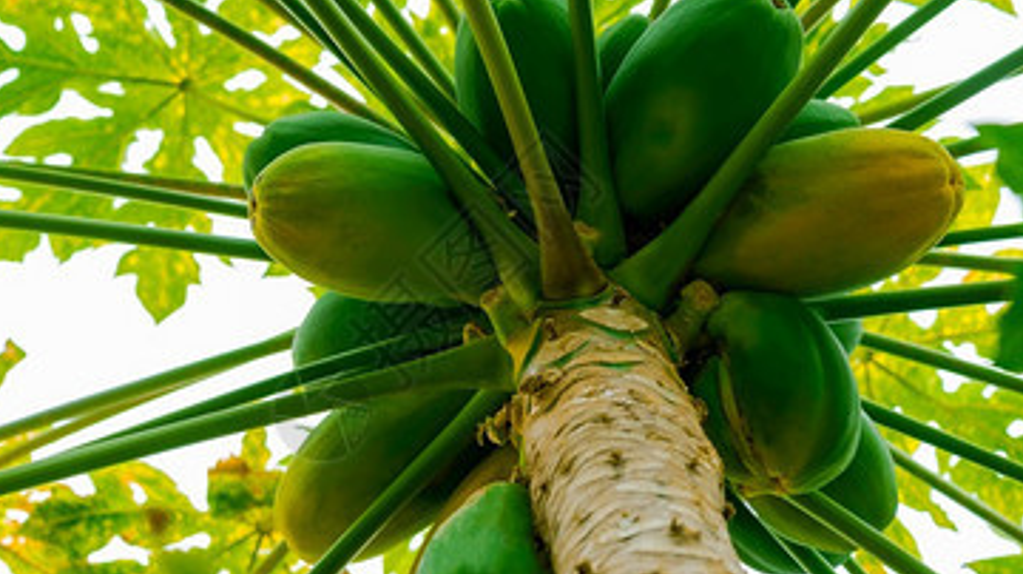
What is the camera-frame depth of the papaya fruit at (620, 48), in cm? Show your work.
Opposite edges: (648, 16), (602, 86)
Physical span across the view ≈ 15.4 cm
Span in the image = sqrt((648 - 602)^2 + (86 - 16)^2) = 84 px
Focal length ≈ 1340 px
Distance = focal length * physical span / span in the image = 1340 * 15.4 / 84 = 245.7 cm
